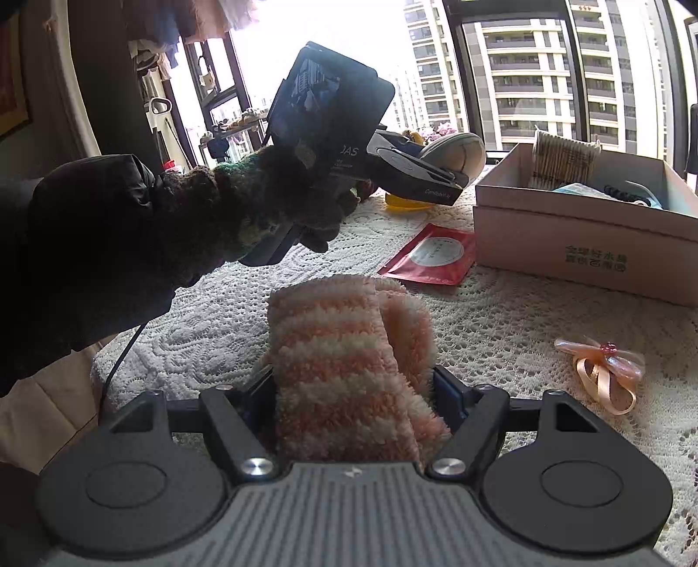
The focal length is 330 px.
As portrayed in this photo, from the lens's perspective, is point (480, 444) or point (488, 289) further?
point (488, 289)

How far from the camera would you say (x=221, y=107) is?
277.1cm

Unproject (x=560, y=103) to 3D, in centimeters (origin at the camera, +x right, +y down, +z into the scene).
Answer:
(118.7, -108.1, 133.2)

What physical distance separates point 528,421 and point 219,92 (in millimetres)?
3496

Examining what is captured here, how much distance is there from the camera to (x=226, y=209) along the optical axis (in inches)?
8.28

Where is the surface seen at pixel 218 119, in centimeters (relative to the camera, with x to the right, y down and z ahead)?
(-142.4, -185.0, 290.1)

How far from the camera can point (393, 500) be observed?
51mm

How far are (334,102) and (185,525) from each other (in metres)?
0.203

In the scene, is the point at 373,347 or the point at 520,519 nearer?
the point at 520,519

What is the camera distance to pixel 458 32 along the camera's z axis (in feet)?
4.496

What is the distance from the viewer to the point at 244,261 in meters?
0.258

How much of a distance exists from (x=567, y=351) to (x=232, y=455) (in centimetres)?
16.8

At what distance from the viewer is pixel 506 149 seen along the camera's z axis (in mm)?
1718

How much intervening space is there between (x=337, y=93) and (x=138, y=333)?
0.952 feet

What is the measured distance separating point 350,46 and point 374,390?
8.046 ft

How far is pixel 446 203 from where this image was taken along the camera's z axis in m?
0.249

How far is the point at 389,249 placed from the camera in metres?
0.315

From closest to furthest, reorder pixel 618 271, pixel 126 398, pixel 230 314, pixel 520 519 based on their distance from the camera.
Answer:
pixel 520 519
pixel 618 271
pixel 126 398
pixel 230 314

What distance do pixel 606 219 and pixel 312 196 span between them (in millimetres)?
207

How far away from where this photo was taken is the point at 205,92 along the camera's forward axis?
2608 millimetres

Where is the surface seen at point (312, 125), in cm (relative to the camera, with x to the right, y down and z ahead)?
(-2.6, -10.9, 19.1)

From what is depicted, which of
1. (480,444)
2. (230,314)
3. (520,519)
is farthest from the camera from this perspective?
(230,314)
